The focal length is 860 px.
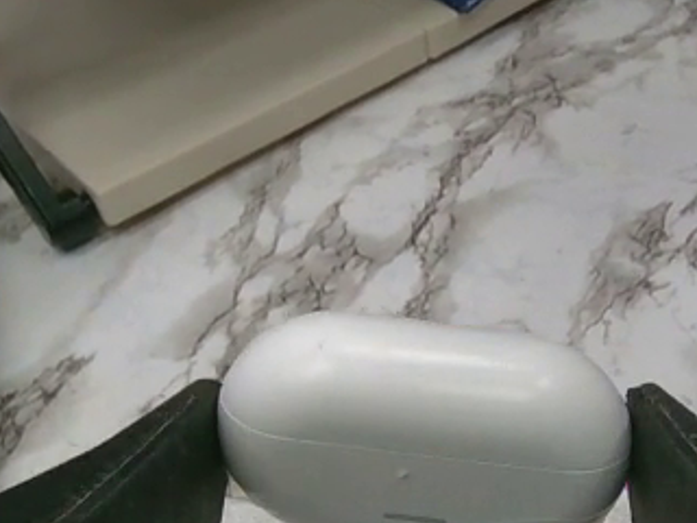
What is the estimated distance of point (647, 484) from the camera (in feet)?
0.407

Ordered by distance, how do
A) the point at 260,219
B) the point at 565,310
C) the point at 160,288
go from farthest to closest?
the point at 260,219 > the point at 160,288 > the point at 565,310

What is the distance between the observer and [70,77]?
53.7 cm

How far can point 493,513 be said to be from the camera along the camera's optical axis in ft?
0.416

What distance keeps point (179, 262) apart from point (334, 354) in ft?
1.099

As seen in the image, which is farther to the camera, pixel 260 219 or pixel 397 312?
pixel 260 219

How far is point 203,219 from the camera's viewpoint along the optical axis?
0.478 m

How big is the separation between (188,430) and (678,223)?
376mm

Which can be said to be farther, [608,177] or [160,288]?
[608,177]

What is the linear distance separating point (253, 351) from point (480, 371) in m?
0.036

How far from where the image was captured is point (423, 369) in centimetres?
12.8

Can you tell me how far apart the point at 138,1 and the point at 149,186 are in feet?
0.638

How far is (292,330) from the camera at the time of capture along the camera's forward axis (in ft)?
0.448

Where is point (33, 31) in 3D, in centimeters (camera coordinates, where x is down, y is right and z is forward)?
(-14.6, -19.8, 57.9)

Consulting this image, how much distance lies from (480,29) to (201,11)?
0.184 m

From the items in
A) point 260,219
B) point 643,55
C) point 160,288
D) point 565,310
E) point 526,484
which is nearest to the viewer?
point 526,484

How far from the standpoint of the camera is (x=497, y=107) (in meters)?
0.528

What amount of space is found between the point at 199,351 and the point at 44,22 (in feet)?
0.960

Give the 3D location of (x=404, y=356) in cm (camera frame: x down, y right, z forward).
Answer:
(1.4, 0.9, 12.9)

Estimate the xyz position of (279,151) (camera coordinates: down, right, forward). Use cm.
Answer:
(-6.4, -3.9, 51.4)

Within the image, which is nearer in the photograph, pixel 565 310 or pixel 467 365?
pixel 467 365

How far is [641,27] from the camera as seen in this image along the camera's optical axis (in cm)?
58.4

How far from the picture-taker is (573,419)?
4.86 inches
